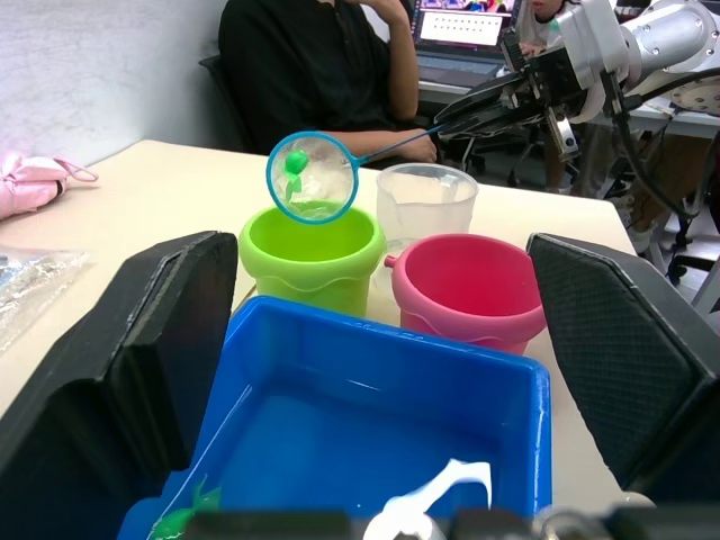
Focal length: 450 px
Relative to the camera, the surface at (309, 272) sits at a depth of 0.31 m.
Relative to the camera, the surface at (413, 92) sits at a depth of 1.07 m.
Relative to the camera, the surface at (152, 104) sits at a depth of 0.80 m.
Relative to the camera, the surface at (365, 306) sits at a depth of 0.36 m.
